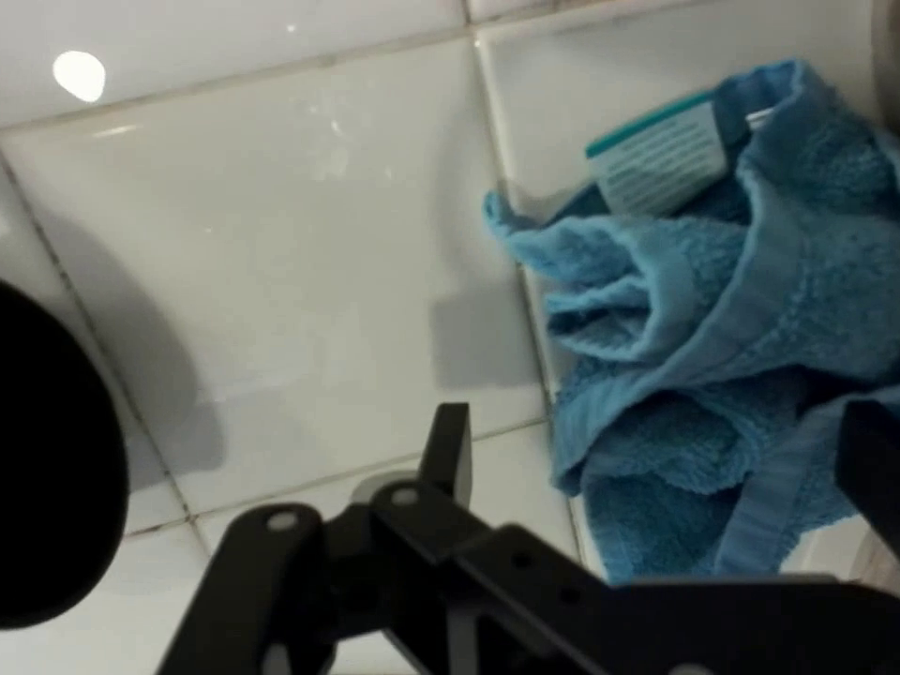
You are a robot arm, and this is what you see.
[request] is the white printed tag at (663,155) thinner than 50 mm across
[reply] yep
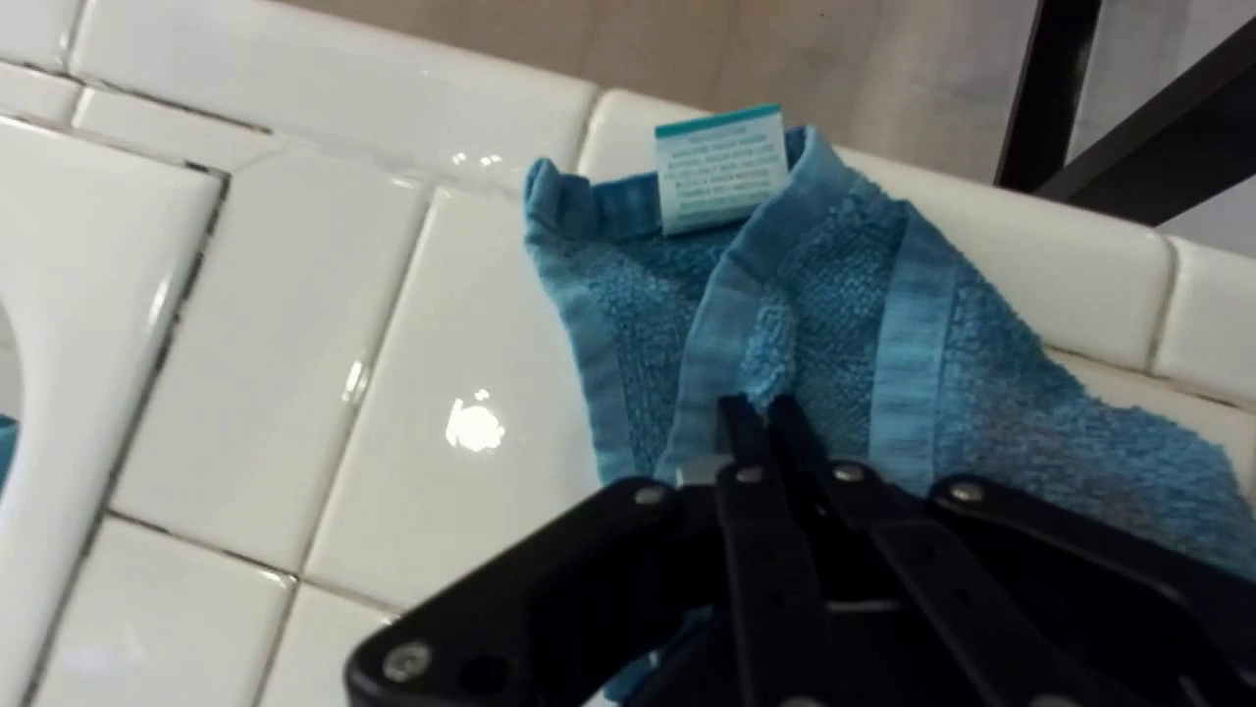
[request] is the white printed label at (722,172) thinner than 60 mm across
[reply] yep
